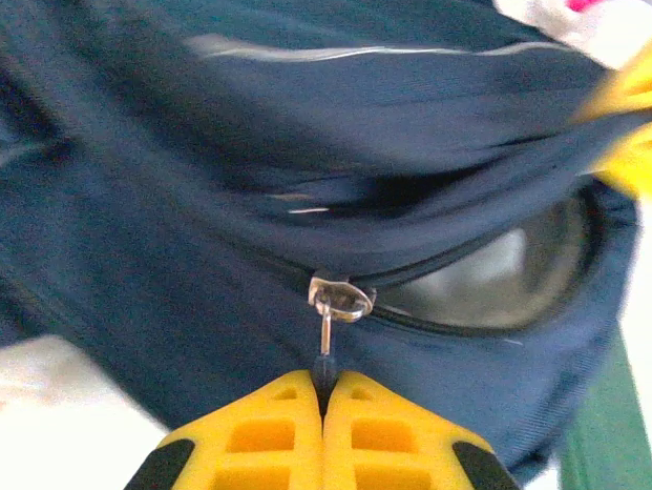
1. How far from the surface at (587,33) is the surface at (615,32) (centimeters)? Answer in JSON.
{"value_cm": 2.5}
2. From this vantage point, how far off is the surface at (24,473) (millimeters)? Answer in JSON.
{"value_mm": 165}
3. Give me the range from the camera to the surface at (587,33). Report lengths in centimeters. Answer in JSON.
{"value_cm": 41.0}
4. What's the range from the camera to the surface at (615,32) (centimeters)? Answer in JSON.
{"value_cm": 39.2}
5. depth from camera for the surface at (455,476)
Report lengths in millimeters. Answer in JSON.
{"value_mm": 56}
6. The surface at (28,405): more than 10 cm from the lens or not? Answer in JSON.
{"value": true}
